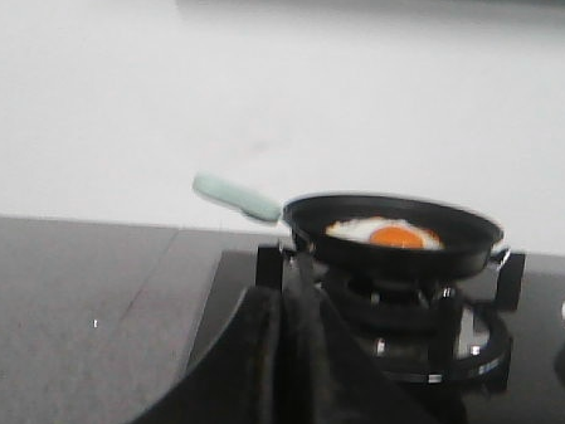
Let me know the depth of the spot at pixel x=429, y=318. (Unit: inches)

16.9 inches

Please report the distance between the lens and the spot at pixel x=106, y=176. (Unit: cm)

75.2 centimetres

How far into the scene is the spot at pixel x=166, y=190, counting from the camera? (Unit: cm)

75.7 centimetres

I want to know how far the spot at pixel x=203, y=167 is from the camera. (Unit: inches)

29.6 inches

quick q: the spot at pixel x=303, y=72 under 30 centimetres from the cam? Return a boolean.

false

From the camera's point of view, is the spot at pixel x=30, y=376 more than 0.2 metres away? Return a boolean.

true

